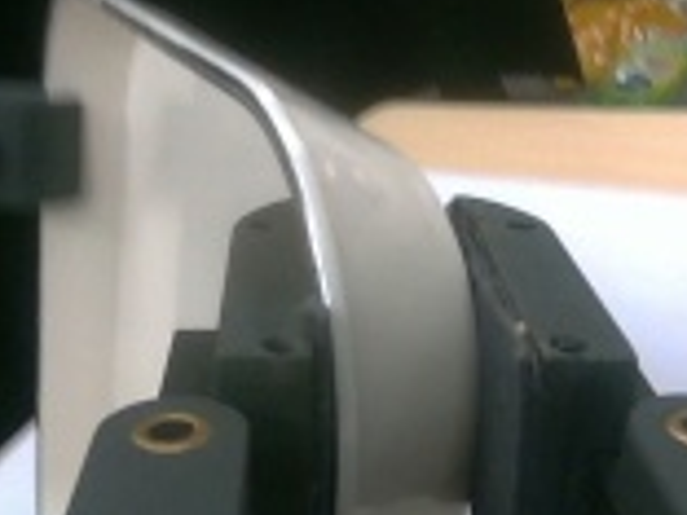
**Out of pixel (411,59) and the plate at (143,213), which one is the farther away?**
pixel (411,59)

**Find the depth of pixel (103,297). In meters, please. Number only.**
0.197

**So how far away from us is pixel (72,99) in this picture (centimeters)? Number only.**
19.6

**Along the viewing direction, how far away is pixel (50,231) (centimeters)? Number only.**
20.0

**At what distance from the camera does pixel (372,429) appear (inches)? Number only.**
3.3

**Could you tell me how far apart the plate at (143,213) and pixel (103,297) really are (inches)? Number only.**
0.8

